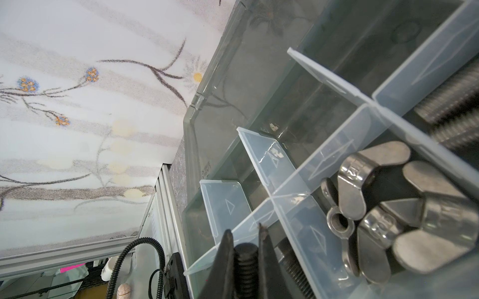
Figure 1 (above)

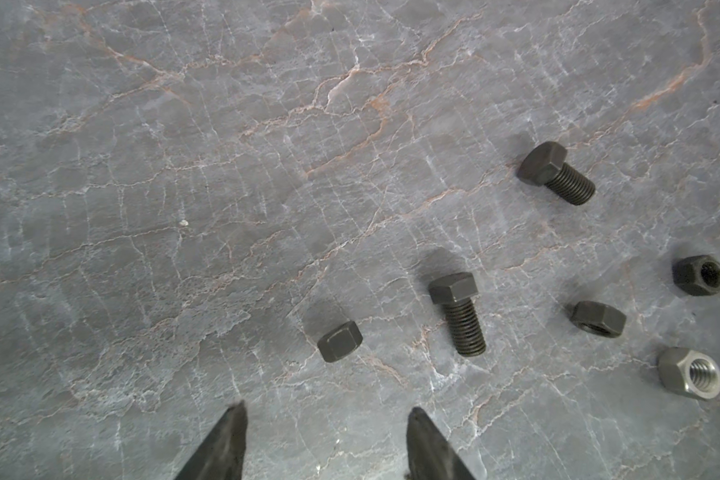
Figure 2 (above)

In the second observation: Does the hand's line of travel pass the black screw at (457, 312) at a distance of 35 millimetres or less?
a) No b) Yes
a
